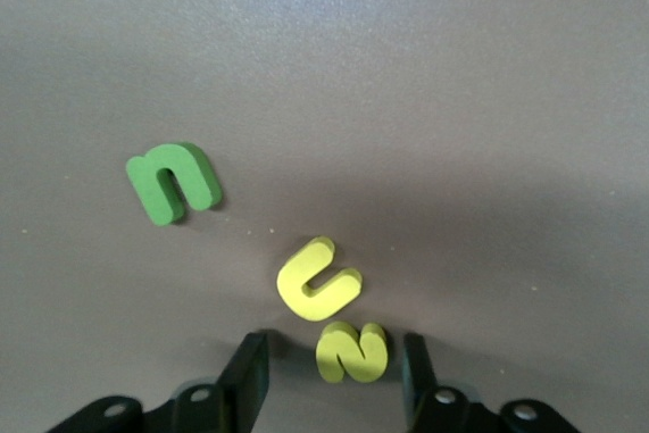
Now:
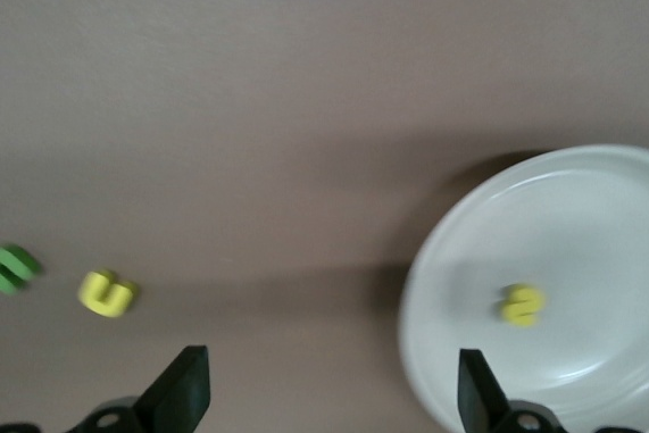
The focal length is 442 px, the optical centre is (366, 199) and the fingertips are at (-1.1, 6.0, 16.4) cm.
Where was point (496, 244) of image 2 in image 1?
out of view
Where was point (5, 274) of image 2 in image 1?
[167, 189]
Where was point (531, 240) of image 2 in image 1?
out of view
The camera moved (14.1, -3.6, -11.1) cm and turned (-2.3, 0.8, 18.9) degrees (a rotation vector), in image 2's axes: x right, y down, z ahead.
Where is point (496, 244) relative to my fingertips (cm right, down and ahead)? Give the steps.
Match in image 1: out of view, so can't triangulate
Depth by eye ≈ 25.7 cm
Right of the camera = (x - centre x) · depth / focal length = (496 - 366) · 25.7 / 442 = 7.6 cm
Down from the camera = (y - centre y) · depth / focal length = (244 - 199) · 25.7 / 442 = 2.6 cm
Offset = (right, down, depth) - fingertips = (7.6, 2.6, 25.7) - (-1.1, 6.0, 16.4) = (8.7, -3.4, 9.3) cm
If I closed now, would that point be between the fingertips? no
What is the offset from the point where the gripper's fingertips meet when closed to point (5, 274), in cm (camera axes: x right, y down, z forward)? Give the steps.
Match in image 1: (167, 189)
Lens distortion: small
With the camera's turn undone = (167, 189) rotated by (2.3, -0.8, -18.9) degrees = (165, 238)
Disparity in x = 165 - 5 = 160 px
Pixels from centre = 165 - 366 = -201 px
Depth = (focal length · move right - pixels from centre · move ahead) / disparity = (442 · 14.1 - (-201) · (-11.1)) / 160 = (6232.2 - 2231.1) / 160 = 4001.1 / 160 = 25.0 cm
Right of the camera ≈ -20.7 cm
Down from the camera ≈ 4.3 cm
Offset = (right, down, depth) - fingertips = (-20.7, 4.3, 25.0) - (-1.1, 6.0, 16.4) = (-19.6, -1.7, 8.6) cm
If I closed now, would that point be between the fingertips? no
